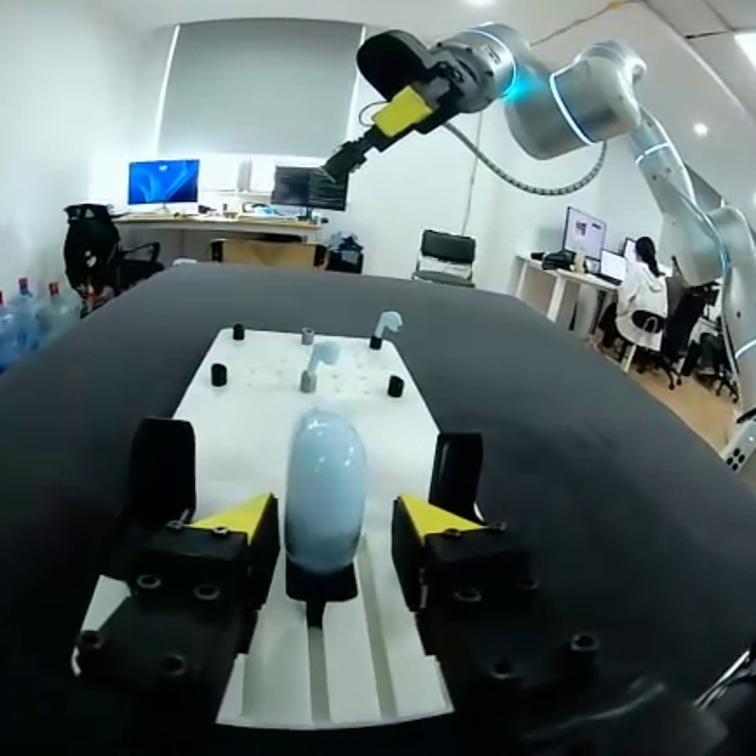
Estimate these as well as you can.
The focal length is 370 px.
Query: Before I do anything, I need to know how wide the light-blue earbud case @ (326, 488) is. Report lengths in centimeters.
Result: approx. 2.1 cm
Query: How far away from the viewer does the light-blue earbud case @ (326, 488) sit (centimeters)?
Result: approx. 8.9 cm
